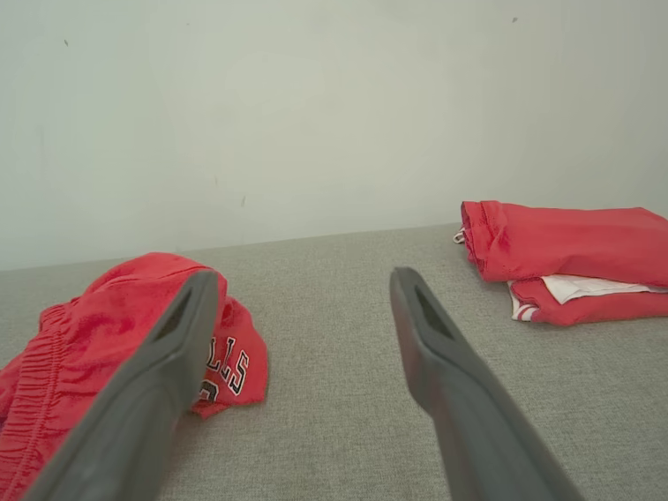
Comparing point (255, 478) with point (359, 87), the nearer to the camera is point (255, 478).
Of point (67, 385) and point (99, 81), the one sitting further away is point (99, 81).
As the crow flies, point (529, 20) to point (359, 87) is twenty-two centimetres.
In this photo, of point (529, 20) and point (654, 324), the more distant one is point (529, 20).
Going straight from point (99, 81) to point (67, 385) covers fifty centimetres.
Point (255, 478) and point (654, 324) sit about thirty centimetres from each other.
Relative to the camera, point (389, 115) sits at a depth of sixty centimetres.
